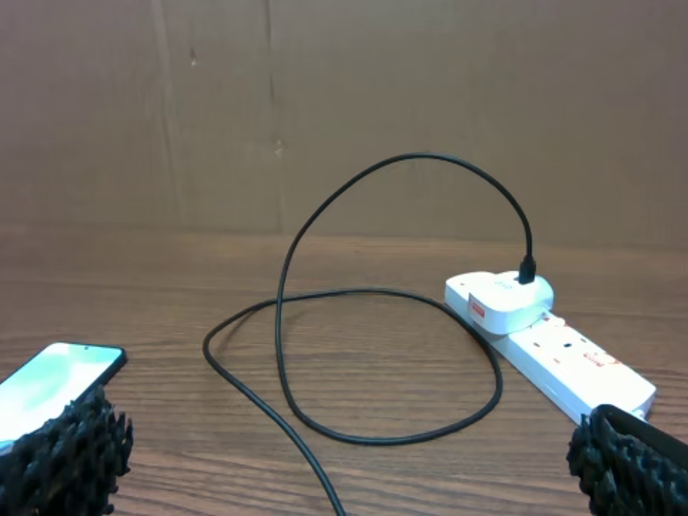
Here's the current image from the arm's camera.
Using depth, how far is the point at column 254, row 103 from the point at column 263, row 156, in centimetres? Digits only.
6.6
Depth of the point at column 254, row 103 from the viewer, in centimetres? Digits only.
57.8
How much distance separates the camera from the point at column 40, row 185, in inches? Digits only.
26.3
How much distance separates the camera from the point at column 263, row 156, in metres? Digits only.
0.605
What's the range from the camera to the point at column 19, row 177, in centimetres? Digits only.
66.8
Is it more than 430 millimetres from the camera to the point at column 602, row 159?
Yes.
